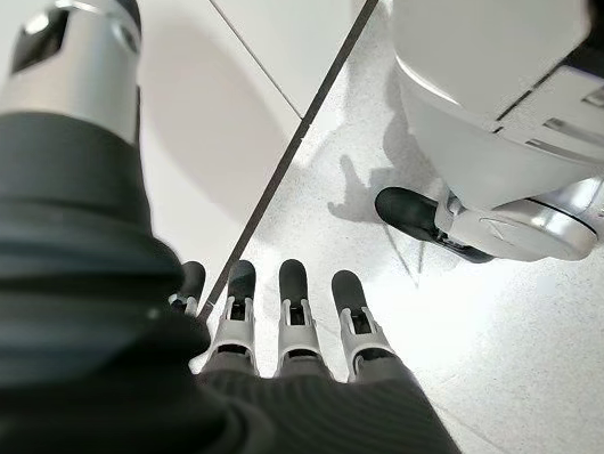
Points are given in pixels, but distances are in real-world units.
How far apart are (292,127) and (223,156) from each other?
16.5cm

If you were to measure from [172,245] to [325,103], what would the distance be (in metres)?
0.397

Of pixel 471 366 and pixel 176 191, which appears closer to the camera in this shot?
pixel 176 191

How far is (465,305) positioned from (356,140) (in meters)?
0.316

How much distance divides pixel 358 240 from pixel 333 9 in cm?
36.4

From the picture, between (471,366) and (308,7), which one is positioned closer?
(308,7)

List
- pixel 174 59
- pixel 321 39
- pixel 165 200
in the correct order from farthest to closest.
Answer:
pixel 321 39 → pixel 165 200 → pixel 174 59

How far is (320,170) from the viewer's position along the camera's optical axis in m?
0.665

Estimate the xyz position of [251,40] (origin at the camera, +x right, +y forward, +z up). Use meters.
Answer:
(-0.058, 0.398, 0.214)

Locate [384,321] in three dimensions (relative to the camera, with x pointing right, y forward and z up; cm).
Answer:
(13.1, 63.3, -15.3)

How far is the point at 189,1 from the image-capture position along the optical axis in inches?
11.92

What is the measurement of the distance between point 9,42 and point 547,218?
0.359 m

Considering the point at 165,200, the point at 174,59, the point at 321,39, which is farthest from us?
the point at 321,39

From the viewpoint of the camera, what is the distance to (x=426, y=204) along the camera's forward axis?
60.1 centimetres

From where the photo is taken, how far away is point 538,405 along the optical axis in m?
0.587

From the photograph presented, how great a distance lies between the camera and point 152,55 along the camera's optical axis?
11.65 inches

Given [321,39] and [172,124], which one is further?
[321,39]

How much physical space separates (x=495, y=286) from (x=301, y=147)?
0.380 m

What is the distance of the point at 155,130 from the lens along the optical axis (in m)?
0.339

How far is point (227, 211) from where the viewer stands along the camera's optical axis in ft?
1.750

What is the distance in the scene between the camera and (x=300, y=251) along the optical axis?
661 mm

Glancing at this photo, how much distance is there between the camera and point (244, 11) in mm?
367

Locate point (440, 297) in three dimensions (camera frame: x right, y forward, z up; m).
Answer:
(0.214, 0.621, -0.108)
